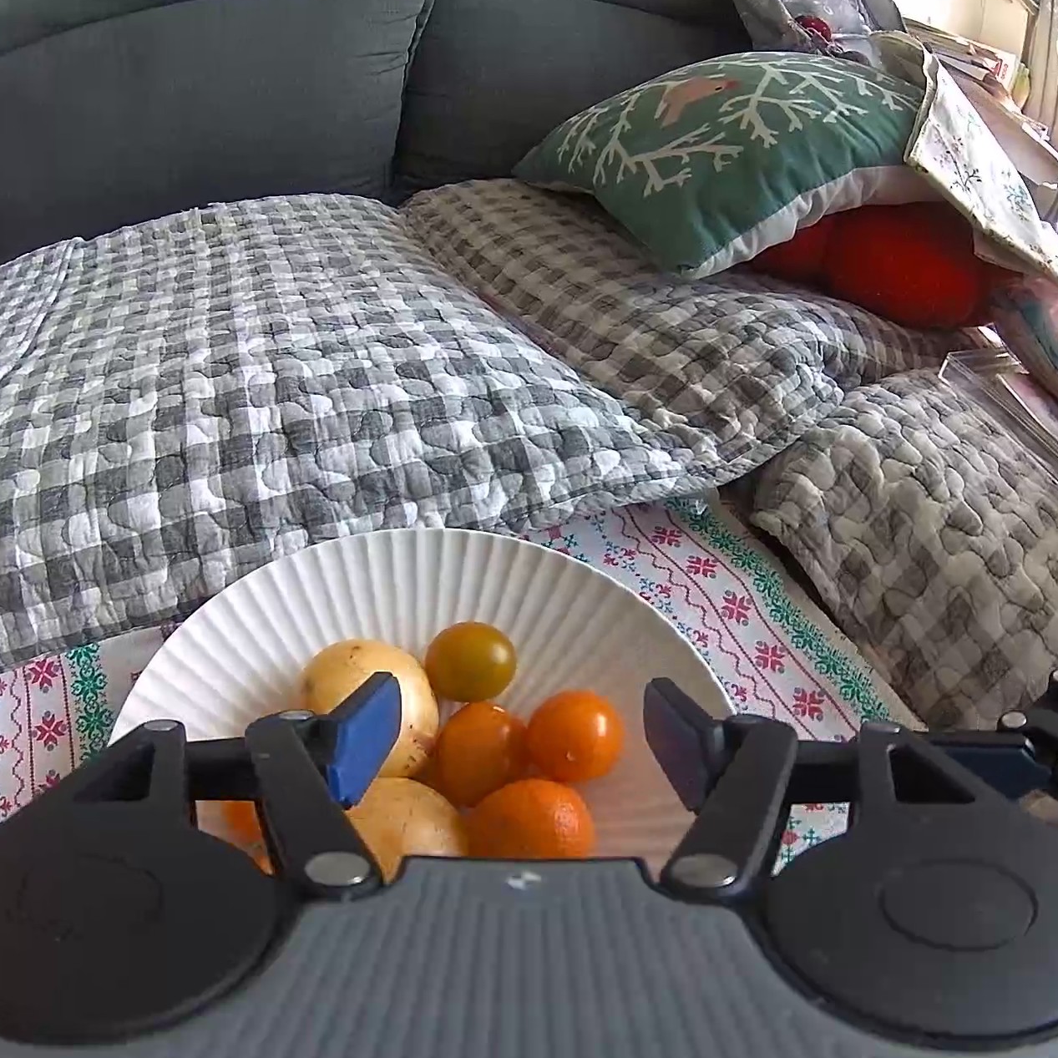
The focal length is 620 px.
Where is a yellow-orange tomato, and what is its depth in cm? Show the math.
Location: (575, 733)
Edge pixels: (575, 690), (575, 781)
Apparent size = 781 - 690 = 91 px
Real size ≈ 2.8 cm
Depth = focal length * real size / apparent size = 620 * 2.8 / 91 = 19.1 cm
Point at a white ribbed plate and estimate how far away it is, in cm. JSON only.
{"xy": [228, 669], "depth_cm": 20.4}
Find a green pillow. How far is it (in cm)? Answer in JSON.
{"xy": [719, 156], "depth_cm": 34.5}
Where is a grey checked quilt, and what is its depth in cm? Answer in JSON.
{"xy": [112, 424], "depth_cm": 25.1}
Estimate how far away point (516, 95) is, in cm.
58.7
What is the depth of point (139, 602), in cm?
23.1
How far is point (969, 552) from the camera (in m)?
0.245
